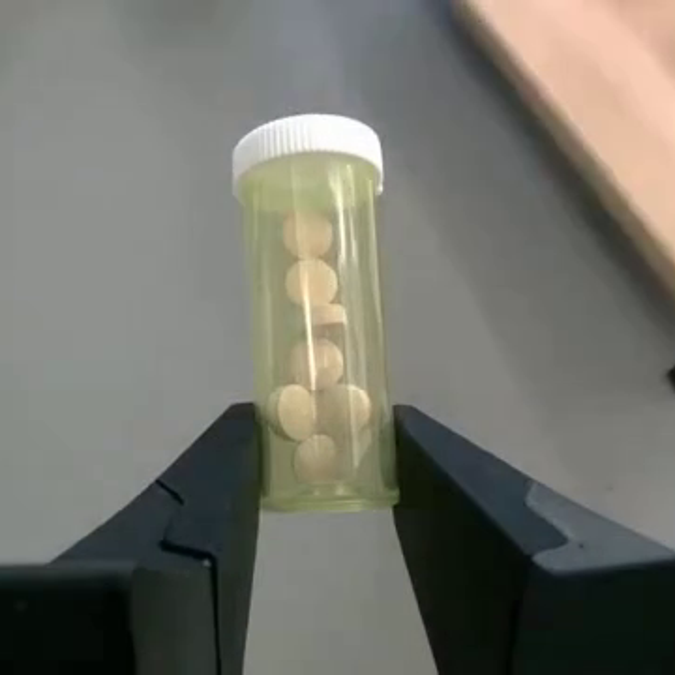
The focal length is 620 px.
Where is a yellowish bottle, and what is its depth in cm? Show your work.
Location: (310, 156)
Edge pixels: (305, 115), (323, 508)
Apparent size = √((323 - 305)² + (508 - 115)²) = 393 px
Real size ≈ 6.1 cm
Distance = focal length · real size / apparent size = 620 · 6.1 / 393 = 9.6 cm
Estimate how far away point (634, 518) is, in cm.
22.4
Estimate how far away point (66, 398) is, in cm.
28.4
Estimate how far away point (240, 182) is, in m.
0.10
